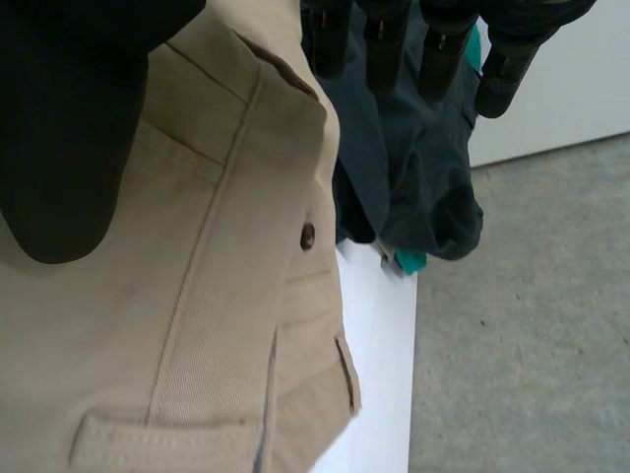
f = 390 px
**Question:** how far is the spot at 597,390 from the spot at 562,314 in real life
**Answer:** Approximately 0.105 m

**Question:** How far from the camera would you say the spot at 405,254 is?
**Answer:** Approximately 0.542 m

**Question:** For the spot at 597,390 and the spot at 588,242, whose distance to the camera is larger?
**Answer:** The spot at 588,242

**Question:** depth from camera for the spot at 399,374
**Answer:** Approximately 0.512 m

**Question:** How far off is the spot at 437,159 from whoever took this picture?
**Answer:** Approximately 0.437 m

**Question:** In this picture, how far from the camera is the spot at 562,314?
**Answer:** Approximately 0.523 m

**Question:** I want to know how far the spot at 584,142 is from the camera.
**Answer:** Approximately 0.702 m

